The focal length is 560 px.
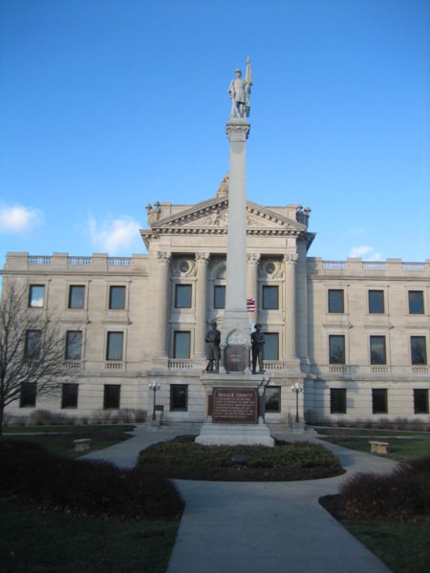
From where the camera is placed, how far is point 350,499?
445 inches

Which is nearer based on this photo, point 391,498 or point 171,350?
point 391,498

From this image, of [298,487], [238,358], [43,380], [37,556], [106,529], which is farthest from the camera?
[43,380]

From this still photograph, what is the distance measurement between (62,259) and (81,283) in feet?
9.81

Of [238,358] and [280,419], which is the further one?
[280,419]

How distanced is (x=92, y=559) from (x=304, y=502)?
5.85 m

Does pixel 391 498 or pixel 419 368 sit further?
pixel 419 368

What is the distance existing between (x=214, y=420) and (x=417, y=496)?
372 inches

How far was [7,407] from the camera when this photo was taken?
48.6 meters

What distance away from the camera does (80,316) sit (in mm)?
50938

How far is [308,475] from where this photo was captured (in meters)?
15.9

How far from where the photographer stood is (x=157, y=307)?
49156 mm

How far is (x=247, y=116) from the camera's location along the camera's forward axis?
78.3 feet

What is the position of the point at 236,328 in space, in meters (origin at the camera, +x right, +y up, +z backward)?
(0.78, -1.55, -20.52)

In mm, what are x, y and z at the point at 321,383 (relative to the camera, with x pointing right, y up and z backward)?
(9366, -8526, -49562)

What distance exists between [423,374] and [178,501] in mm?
43761

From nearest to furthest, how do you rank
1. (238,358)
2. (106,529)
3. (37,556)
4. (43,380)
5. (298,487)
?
(37,556) → (106,529) → (298,487) → (238,358) → (43,380)

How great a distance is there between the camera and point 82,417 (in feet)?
159

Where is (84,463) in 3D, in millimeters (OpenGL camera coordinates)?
(-2756, -3746, -11914)

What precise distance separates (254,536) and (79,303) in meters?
44.3

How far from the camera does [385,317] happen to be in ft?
169

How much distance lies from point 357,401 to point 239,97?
33622mm

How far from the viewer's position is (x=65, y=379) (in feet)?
159
